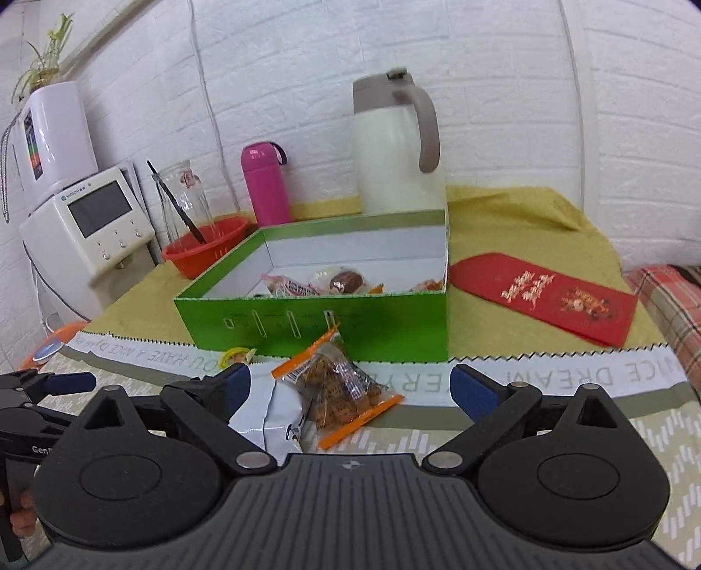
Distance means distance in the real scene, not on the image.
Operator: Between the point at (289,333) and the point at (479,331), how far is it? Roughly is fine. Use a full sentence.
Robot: As the crow flies, the point at (479,331) to the point at (289,333) is 7in.
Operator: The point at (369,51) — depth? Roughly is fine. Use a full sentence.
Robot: The point at (369,51) sits 17in from the camera.
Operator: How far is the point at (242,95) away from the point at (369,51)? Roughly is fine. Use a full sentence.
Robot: The estimated distance from the point at (369,51) to the point at (242,95) is 10in.
